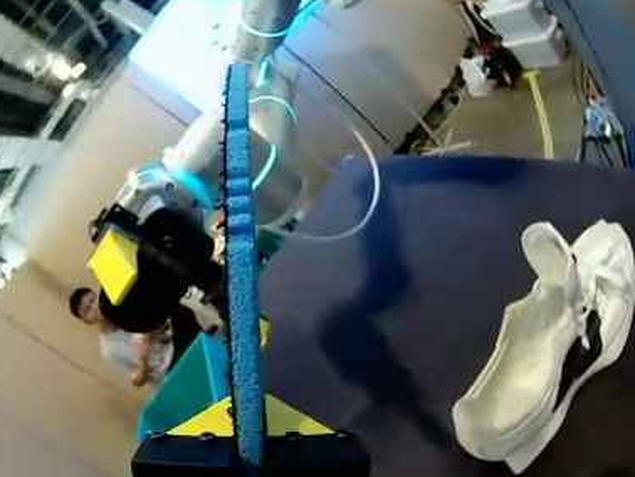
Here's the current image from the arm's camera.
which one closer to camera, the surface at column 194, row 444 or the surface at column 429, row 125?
the surface at column 194, row 444
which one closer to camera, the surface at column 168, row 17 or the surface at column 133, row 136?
the surface at column 168, row 17
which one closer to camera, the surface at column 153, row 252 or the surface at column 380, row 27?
the surface at column 153, row 252
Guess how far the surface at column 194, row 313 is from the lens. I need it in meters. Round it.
1.9 metres
